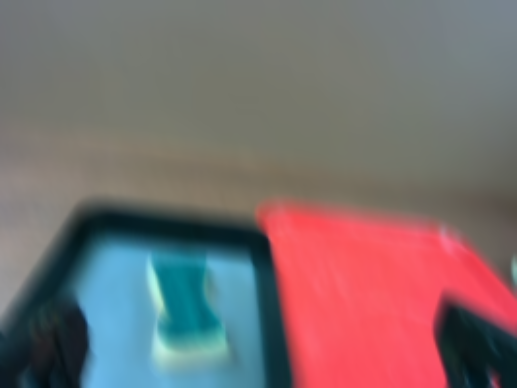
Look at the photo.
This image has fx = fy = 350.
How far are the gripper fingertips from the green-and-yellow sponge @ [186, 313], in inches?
around 7.4 inches
